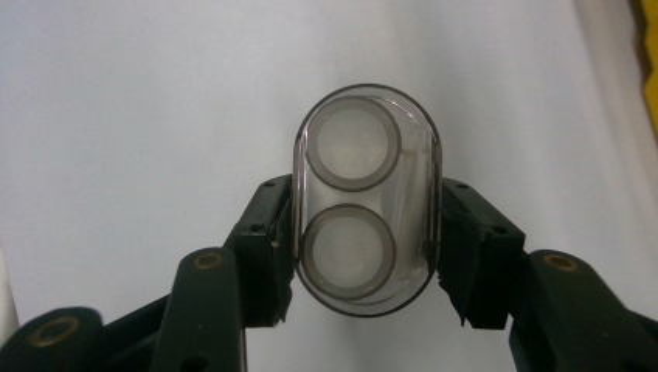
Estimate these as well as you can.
Along the camera's viewing axis, pixel [132, 37] is 166 millimetres out.
Measured in 3D, the distance from pixel [444, 346] to pixel [86, 186] is 194 millimetres.
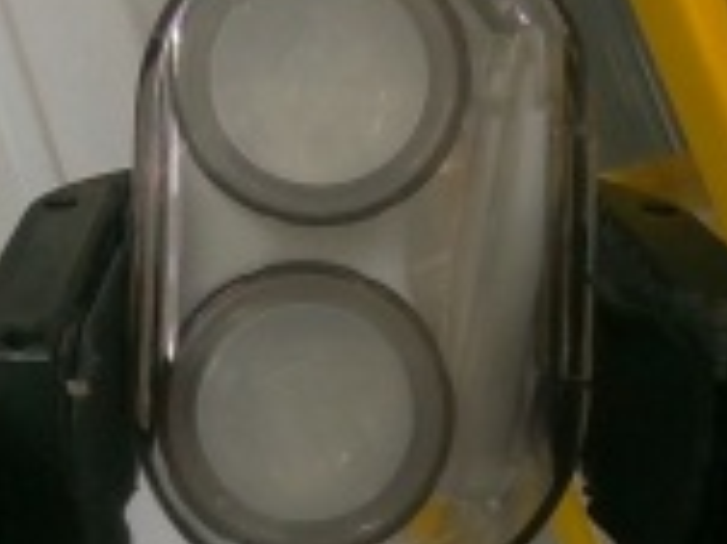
Along the camera's viewing axis, pixel [315, 267] is 78 millimetres out.
Measured in 3D, the distance from pixel [671, 435] to pixel [108, 498] is 42 millimetres.
